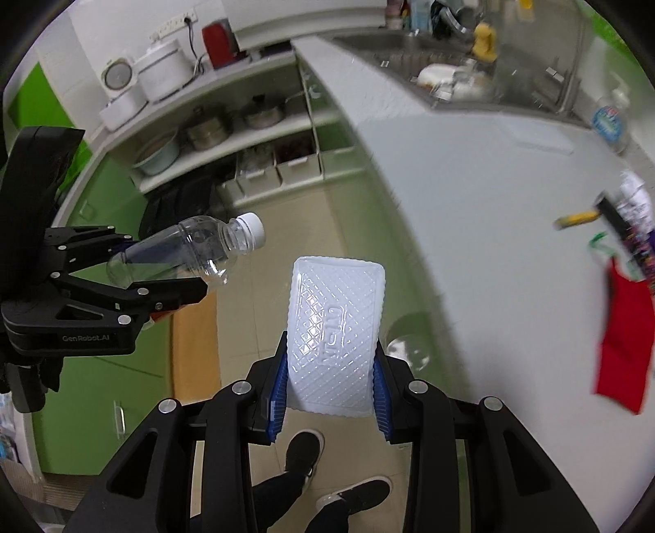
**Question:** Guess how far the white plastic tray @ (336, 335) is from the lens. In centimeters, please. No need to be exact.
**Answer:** 10 cm

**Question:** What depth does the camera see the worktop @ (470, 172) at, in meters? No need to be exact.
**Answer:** 0.16 m

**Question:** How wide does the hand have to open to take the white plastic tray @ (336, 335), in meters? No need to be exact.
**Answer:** 0.04 m

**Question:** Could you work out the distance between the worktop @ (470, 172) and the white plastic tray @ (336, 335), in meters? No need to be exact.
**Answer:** 0.17 m

